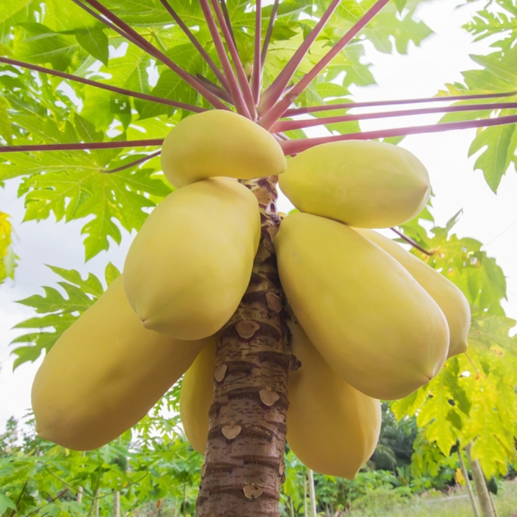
**Report the point-to-point distance between the yellow papaya seen at x=360, y=306 and the surface at x=227, y=119. Use cm.**
28.9

**Find the distance between the surface at x=262, y=374 and the surface at x=321, y=281. Use cm.**
13.2

**Is the yellow papaya seen at x=360, y=306 less than 30 cm out from the lens? True or false?**
false

**What depth does the camera see the surface at x=262, y=374 at? Use cm.**
85.7

**What's the z-distance of the surface at x=227, y=119 from the camera? Use cm.**
90.0

**Is the surface at x=321, y=281 less than 190 cm out from the lens? True or false?**
true

